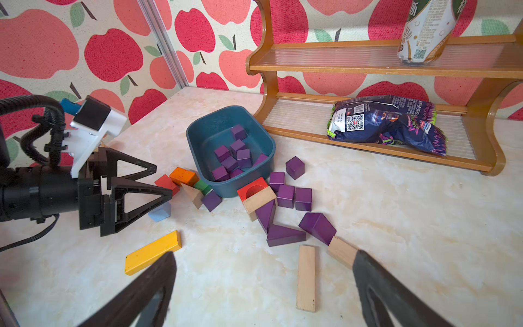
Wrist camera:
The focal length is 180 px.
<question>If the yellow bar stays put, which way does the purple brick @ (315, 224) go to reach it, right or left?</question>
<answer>left</answer>
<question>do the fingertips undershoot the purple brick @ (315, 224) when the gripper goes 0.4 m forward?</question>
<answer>Nope.</answer>
